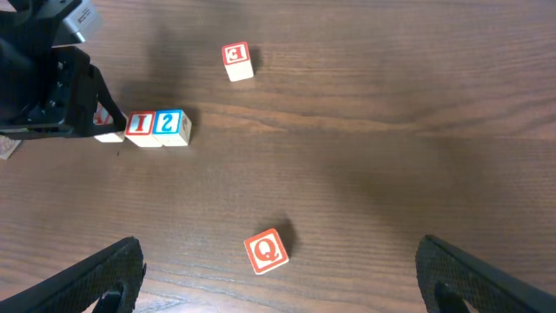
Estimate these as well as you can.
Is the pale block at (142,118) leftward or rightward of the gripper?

Left

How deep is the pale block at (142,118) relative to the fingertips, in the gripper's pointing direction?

Roughly 220 mm

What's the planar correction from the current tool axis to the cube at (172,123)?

Left: 110 mm; down: 22 mm

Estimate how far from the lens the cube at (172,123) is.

Roughly 298 mm

